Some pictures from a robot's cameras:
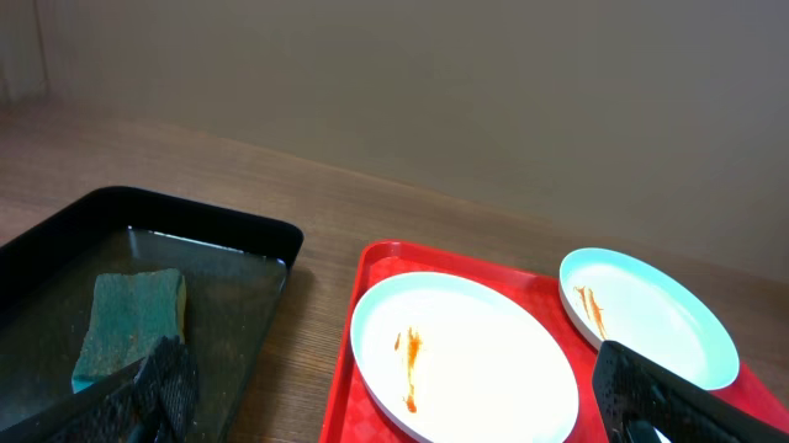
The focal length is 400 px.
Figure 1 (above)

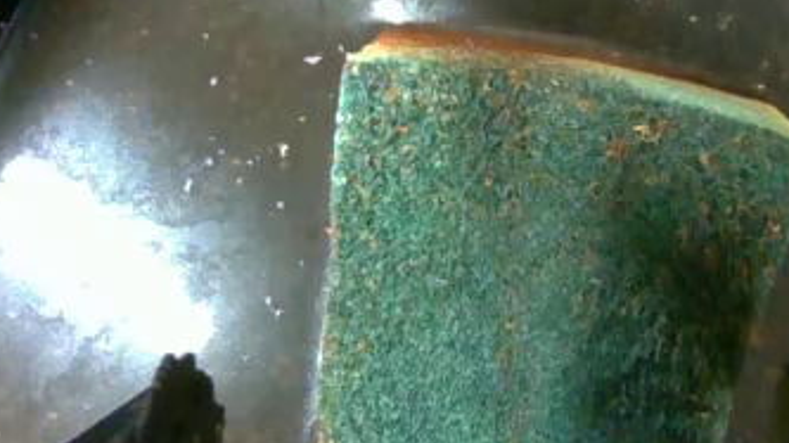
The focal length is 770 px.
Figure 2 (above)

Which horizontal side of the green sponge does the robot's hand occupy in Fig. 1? right
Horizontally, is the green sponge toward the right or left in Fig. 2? right
